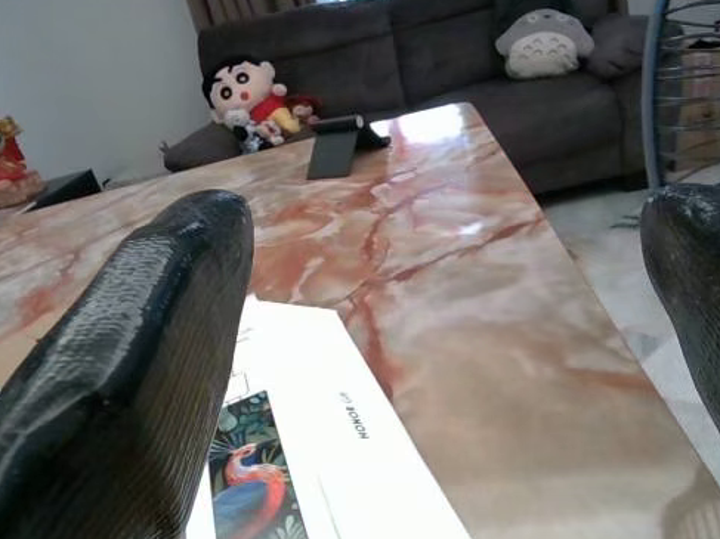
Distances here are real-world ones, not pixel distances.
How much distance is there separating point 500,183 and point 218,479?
39.7 cm

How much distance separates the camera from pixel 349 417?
0.981 feet

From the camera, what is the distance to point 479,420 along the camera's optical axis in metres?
0.297

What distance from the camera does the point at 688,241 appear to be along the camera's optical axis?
8.5 centimetres

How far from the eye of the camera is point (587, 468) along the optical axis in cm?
25.5

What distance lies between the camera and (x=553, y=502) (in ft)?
0.803

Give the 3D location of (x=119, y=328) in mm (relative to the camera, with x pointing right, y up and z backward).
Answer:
(-25, -6, -61)

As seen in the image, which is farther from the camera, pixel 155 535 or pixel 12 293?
pixel 12 293

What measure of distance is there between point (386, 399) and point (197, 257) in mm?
264

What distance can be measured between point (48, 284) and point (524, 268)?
52.1 centimetres

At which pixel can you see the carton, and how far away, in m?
(317,451), 0.272 m

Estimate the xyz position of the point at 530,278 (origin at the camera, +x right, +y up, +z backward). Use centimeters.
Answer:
(11.4, -0.6, -40.0)

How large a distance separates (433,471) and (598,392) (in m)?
0.090

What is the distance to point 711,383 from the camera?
0.083m

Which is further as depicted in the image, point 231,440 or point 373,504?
point 231,440

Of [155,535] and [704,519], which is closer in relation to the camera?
[155,535]

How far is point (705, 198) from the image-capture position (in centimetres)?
8.5

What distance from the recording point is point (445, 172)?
2.094 feet
